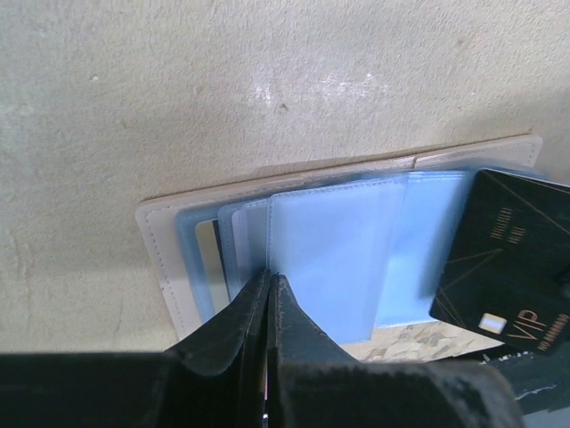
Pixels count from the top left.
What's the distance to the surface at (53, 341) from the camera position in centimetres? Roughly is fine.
16

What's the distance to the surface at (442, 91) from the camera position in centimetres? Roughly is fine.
13

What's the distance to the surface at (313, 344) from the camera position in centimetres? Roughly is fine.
8

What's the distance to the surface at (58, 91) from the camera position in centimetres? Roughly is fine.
10

